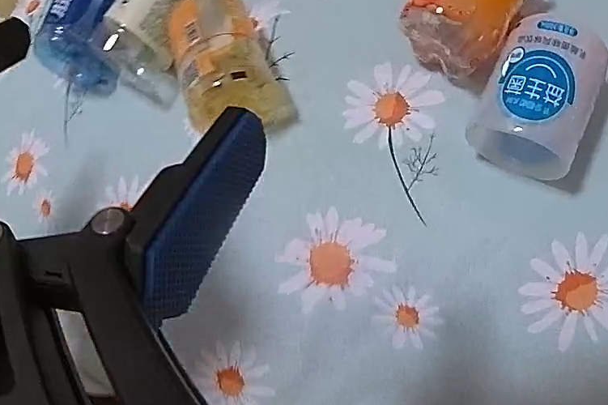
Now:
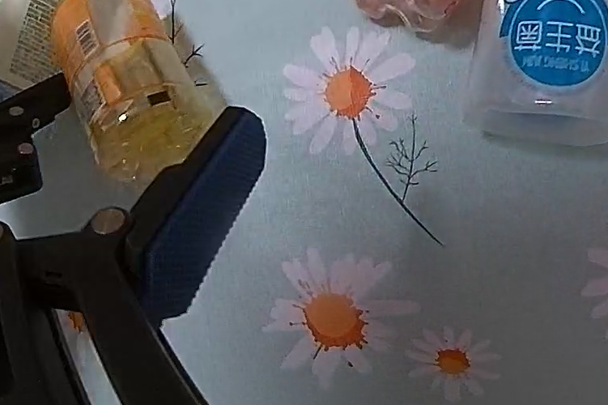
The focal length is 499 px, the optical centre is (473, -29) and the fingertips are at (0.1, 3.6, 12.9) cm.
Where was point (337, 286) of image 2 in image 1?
[342, 238]
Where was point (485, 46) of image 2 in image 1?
[488, 90]
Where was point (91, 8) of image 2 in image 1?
[200, 9]
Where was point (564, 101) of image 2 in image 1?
[526, 131]
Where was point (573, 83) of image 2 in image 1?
[535, 119]
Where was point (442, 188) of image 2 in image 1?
[438, 187]
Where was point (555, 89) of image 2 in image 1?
[522, 120]
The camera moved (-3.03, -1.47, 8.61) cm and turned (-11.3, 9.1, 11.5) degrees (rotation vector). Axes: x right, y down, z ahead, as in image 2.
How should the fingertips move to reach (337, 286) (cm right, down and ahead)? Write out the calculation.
Same point in image 1: (342, 238)
Lens distortion: large, but it has little effect on this depth
Corrected for the turn = (342, 238) rotated by (11.3, -9.1, -11.5) degrees = (314, 158)
Parallax in y = 158 − 286 = -128 px
Pixels from centre = 158 − (-29) = 187 px
Depth = (focal length × move down − pixels from centre × move ahead) / parallax = (499 × (-1.47) − 187 × 8.61) / (-128) = (-733.53 − 1610.07) / (-128) = -2343.6 / (-128) = 18.3 cm
Right of the camera ≈ -6.1 cm
Down from the camera ≈ 14.0 cm
From the fingertips = (right, down, depth) − fingertips = (-6.1, 14.0, 18.3) − (0.1, 3.6, 12.9) = (-6.2, 10.4, 5.4) cm
Between the fingers? no
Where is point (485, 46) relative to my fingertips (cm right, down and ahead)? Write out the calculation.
Same point in image 1: (488, 90)
Lens distortion: small
Corrected for the turn = (488, 90) rotated by (11.3, -9.1, -11.5) degrees = (423, -7)
Parallax in x = 423 − 485 = -62 px
Pixels from centre = 423 − 473 = -50 px
Depth = (focal length × move right − pixels from centre × move ahead) / parallax = (499 × (-3.03) − (-50) × 8.61) / (-62) = (-1511.97 − (-430.5)) / (-62) = -1081.47 / (-62) = 17.4 cm
Right of the camera = (x − centre x) × depth / focal length = (485 − 473) × 17.4 / 499 = 0.4 cm
Down from the camera = (y − centre y) × depth / focal length = (46 − (-29)) × 17.4 / 499 = 2.6 cm
From the fingertips = (right, down, depth) − fingertips = (0.4, 2.6, 17.4) − (0.1, 3.6, 12.9) = (0.3, -1.0, 4.5) cm
Between the fingers? no
